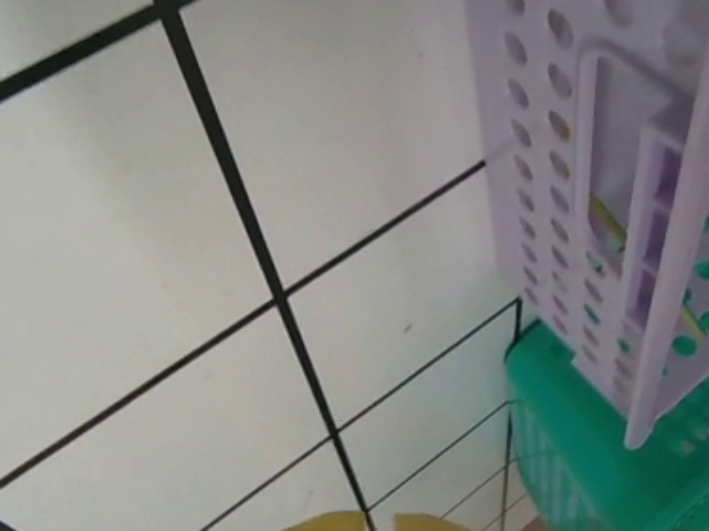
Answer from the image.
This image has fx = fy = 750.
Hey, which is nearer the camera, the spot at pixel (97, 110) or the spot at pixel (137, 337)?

the spot at pixel (97, 110)

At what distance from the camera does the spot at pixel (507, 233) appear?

0.254 m

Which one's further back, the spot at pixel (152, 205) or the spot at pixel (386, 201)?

the spot at pixel (386, 201)

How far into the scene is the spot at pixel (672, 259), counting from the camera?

0.151 m

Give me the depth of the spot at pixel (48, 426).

0.195 m

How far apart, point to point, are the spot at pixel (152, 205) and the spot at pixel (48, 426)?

0.070 m

